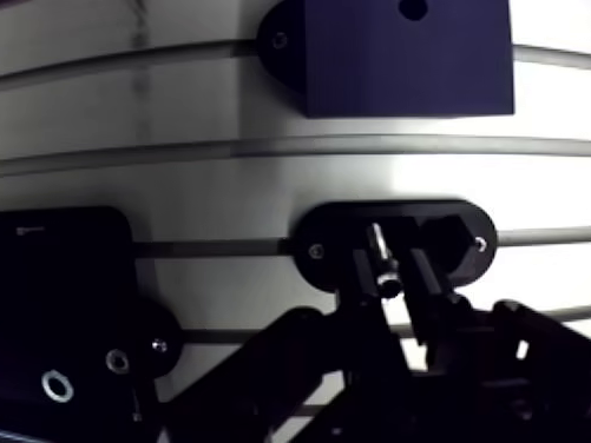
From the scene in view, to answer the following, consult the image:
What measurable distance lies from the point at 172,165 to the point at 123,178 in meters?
0.028

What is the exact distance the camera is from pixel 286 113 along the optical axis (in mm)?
215

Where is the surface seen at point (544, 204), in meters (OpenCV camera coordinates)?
(0.136, -0.010, 0.221)

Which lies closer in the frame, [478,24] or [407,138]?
[478,24]

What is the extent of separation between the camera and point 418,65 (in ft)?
0.466

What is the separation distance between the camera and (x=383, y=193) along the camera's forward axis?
222 mm

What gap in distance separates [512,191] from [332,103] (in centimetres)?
12.9

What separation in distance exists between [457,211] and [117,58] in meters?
0.193

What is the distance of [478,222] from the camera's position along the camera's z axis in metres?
0.215

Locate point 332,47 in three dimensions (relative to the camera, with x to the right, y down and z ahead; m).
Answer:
(0.012, -0.057, 0.141)

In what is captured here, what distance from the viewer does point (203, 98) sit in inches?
8.40

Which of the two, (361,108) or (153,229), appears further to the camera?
(153,229)

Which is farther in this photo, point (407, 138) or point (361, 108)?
point (407, 138)

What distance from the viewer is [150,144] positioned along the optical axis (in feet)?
0.715

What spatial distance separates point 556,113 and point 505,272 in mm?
92

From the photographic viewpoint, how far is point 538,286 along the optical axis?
0.755ft

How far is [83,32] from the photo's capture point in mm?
206

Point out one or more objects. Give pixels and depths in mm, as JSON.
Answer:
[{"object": "black oval holder", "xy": [460, 230], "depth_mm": 207}]
